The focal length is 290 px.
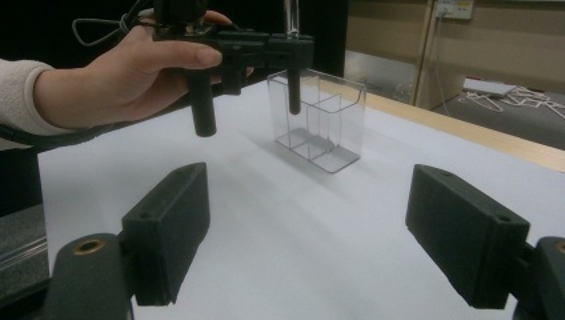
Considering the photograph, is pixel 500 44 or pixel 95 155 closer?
pixel 95 155

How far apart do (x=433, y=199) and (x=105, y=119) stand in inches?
11.54

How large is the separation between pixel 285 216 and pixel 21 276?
1271 millimetres

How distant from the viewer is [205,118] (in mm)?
310

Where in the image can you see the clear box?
[321, 120]

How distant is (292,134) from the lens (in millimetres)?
401

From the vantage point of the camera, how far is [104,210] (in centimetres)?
34.8

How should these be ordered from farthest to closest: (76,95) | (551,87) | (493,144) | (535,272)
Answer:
(551,87)
(493,144)
(76,95)
(535,272)

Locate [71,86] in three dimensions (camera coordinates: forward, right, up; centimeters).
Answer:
(25.2, -18.4, 6.5)

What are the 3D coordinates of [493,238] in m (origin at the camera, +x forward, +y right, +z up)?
(0.067, 0.050, -0.018)

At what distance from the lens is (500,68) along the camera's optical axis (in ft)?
4.562

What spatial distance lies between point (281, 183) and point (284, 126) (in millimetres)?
89

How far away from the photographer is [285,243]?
0.287m

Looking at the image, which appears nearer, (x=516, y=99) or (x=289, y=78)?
(x=289, y=78)

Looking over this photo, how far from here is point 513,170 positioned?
349 millimetres

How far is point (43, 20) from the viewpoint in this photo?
68.2 cm

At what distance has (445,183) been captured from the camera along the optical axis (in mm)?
84

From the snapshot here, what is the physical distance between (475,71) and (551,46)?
11.94 inches
